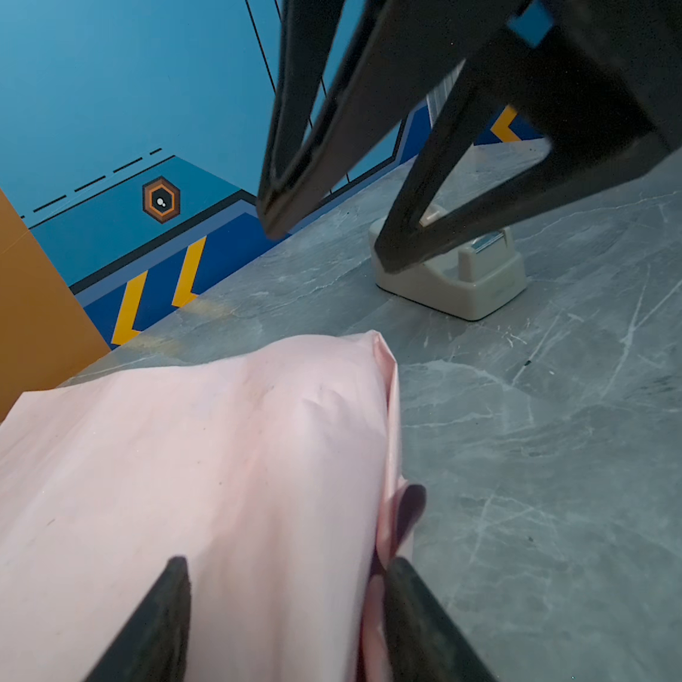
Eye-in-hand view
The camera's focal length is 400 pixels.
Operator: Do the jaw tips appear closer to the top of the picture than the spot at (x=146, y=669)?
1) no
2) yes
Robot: 2) yes
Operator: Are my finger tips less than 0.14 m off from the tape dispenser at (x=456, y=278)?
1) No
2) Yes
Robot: 1) No
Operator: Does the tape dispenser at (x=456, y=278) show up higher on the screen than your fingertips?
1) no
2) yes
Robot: 2) yes
